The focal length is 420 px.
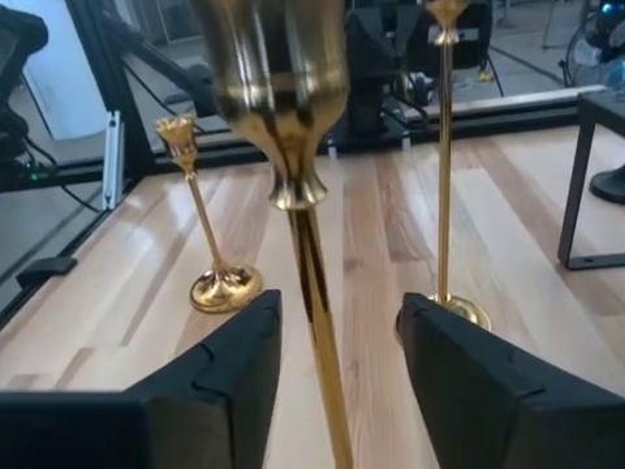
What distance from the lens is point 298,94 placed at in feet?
0.21

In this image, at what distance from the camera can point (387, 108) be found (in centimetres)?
63.3

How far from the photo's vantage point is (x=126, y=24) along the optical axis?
0.56 meters

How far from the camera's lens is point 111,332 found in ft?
1.15

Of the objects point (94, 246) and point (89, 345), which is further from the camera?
point (94, 246)

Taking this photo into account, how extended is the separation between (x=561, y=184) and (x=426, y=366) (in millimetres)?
455

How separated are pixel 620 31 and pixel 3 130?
364.2 centimetres

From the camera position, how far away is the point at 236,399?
0.06 metres

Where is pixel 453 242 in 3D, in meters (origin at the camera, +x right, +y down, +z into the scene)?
(0.131, 0.008, 0.396)

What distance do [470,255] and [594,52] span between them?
10.991 feet

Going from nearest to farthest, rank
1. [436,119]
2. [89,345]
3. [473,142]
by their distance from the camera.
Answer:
[89,345], [473,142], [436,119]

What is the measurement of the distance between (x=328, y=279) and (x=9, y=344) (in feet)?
0.92

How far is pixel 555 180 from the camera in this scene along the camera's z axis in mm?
471

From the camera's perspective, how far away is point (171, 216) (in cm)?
52.0

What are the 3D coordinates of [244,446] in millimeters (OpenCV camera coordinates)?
(-11, 34, 68)

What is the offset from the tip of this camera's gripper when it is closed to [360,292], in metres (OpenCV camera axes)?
(0.032, 0.029, 0.244)

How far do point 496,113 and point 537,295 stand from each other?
0.39 meters

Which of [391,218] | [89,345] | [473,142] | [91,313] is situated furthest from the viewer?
[473,142]

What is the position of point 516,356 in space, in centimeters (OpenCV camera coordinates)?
(3.3, 2.0, 7.0)

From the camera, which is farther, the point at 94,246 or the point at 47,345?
the point at 94,246

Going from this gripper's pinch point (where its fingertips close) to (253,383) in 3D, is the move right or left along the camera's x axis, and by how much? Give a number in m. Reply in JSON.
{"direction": "left", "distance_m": 0.018}

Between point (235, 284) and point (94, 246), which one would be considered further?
point (94, 246)

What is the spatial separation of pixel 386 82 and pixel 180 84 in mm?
289

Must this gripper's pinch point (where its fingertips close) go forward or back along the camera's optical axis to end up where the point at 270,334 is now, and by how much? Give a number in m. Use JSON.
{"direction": "back", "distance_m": 0.023}

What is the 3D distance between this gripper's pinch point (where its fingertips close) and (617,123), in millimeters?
244

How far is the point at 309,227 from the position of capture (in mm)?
79

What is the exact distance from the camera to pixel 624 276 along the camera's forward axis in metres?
0.33
